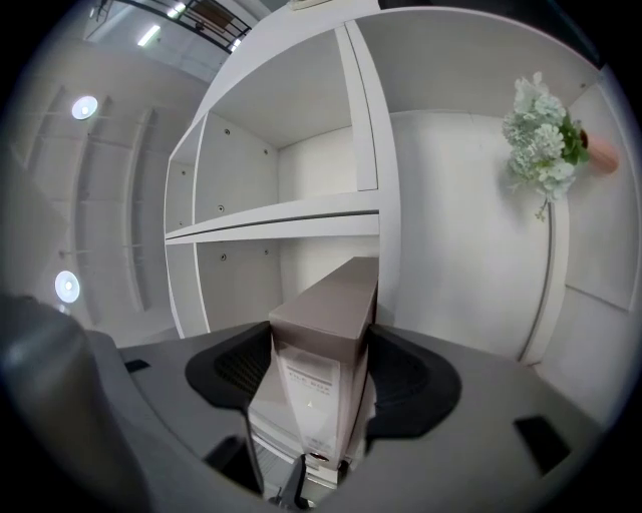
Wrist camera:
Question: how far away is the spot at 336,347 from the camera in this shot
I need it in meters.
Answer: ~0.068 meters

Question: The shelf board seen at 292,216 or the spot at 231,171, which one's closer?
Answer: the shelf board seen at 292,216

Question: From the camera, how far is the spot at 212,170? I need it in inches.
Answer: ~10.0 inches

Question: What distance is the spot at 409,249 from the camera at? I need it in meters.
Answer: ~0.312 meters

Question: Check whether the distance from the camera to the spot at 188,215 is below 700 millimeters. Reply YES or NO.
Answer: YES

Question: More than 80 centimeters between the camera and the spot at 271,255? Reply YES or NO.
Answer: NO

